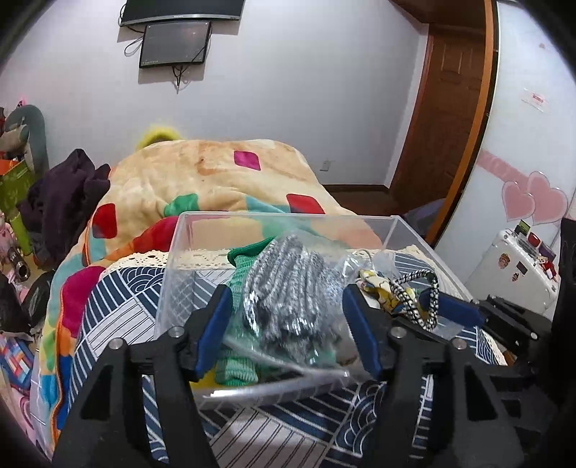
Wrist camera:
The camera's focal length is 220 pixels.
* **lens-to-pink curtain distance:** not visible
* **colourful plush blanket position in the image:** 201,179
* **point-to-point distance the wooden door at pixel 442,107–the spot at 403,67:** 53 centimeters
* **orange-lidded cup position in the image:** not in view
